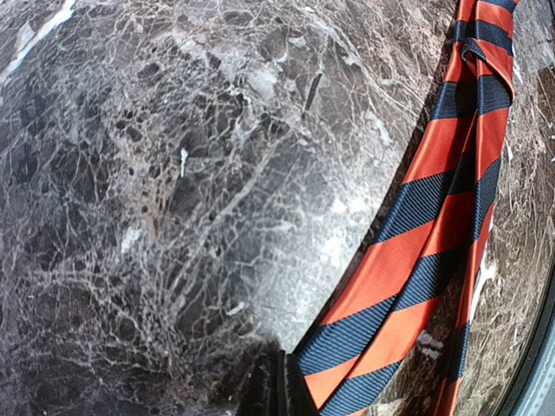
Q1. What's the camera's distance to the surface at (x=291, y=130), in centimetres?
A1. The surface at (x=291, y=130) appears at a camera distance of 10.0 centimetres.

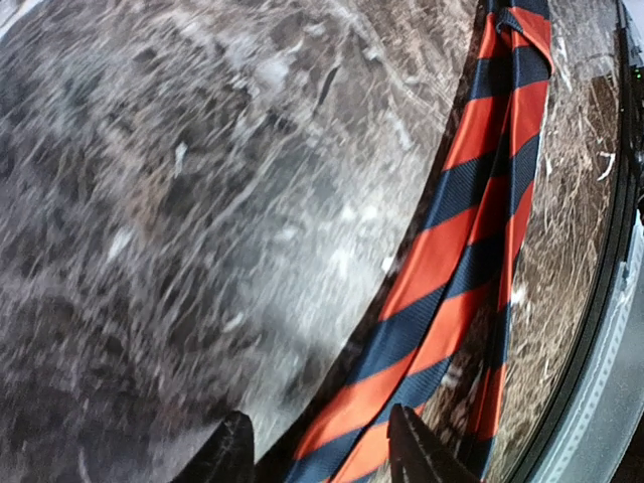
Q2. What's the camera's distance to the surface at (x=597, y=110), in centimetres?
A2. The surface at (x=597, y=110) appears at a camera distance of 19.3 centimetres.

